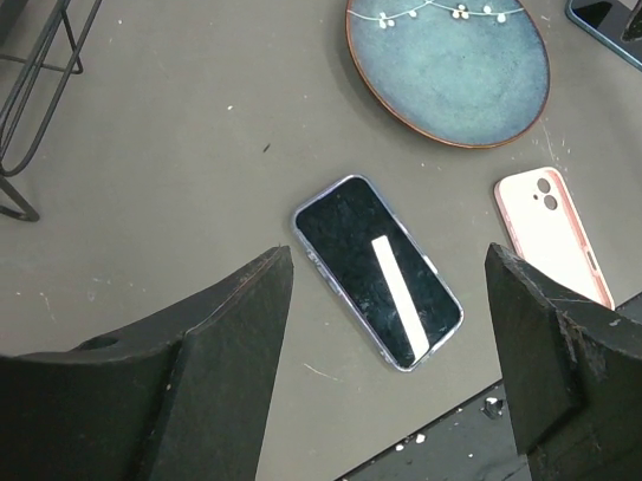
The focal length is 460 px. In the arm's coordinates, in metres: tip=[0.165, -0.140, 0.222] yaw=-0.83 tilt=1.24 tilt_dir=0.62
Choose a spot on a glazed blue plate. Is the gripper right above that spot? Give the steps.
Glazed blue plate: pixel (447, 50)
Spot straight below the gripper: (292, 318)
Gap right in the image ≈ 0.129 m
Gap up in the image ≈ 0.256 m
Image right, in the arm's axes = (cos(yaw), sin(yaw)) = (cos(-0.83), sin(-0.83)) = (0.675, -0.738)
Image up, in the arm's axes = (-sin(yaw), cos(yaw)) = (0.738, 0.675)
Move = gap right × image right + gap up × image up = 0.129 × (0.675, -0.738) + 0.256 × (0.738, 0.675) = (0.276, 0.078) m
Goal = tip + move = (0.165, -0.140) + (0.276, 0.078) = (0.441, -0.062) m
Length of the move = √(0.276² + 0.078²) = 0.287 m
Lined up (within 0.02 m)? 0.287 ≥ 0.02, so no
